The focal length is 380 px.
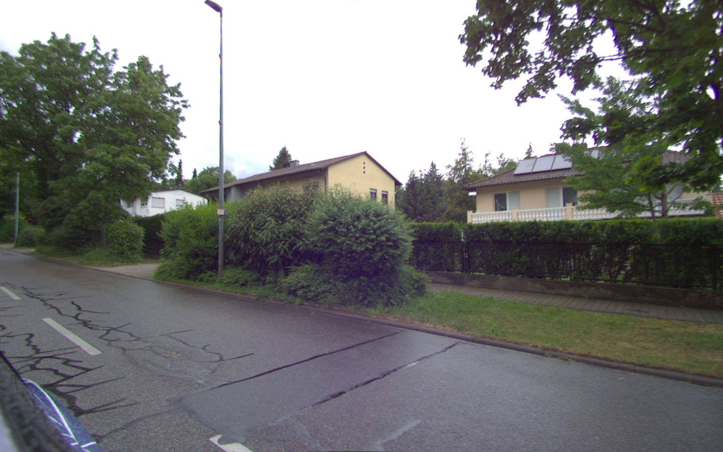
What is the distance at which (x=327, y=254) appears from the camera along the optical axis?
9.14 meters

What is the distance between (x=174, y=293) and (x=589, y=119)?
1306 cm

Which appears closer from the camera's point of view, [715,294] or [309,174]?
[715,294]

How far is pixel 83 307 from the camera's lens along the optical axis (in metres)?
7.94

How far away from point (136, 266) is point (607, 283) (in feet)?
68.1

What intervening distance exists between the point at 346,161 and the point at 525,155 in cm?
2446

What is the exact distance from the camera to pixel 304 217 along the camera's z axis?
10.1m

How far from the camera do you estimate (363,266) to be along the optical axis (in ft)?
26.8

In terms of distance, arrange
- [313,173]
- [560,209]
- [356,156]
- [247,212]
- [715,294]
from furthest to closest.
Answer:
[356,156]
[313,173]
[560,209]
[247,212]
[715,294]

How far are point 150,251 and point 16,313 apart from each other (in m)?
19.4

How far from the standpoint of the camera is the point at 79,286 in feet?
37.8

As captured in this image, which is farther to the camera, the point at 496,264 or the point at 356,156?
the point at 356,156

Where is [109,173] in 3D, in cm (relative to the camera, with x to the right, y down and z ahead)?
(-1335, -268, 2034)

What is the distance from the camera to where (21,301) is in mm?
8536

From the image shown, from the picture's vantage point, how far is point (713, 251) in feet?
26.2

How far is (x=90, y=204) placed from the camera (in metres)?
19.5

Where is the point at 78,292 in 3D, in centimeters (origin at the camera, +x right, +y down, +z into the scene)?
(-751, 180, 1018)

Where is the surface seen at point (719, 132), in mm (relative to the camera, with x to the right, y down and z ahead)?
(5491, -1360, 5682)

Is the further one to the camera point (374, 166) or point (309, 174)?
point (374, 166)

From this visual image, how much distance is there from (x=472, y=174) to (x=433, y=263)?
28656 millimetres

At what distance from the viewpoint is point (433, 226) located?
11.8 m

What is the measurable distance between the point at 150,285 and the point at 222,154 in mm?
5014

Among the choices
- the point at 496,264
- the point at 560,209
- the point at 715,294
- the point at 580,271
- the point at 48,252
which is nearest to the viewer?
the point at 715,294
